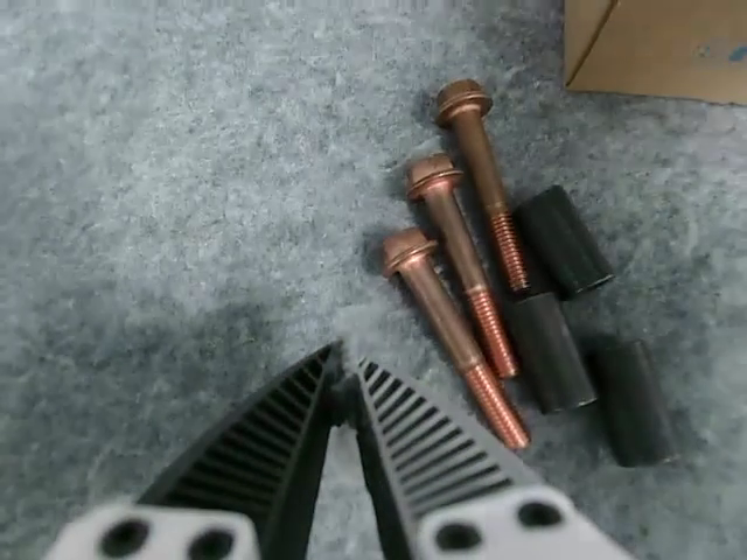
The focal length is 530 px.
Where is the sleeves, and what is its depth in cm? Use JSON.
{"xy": [563, 243], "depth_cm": 15.9}
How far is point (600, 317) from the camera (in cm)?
16.5
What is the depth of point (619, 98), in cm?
18.7
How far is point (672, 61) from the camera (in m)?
0.168
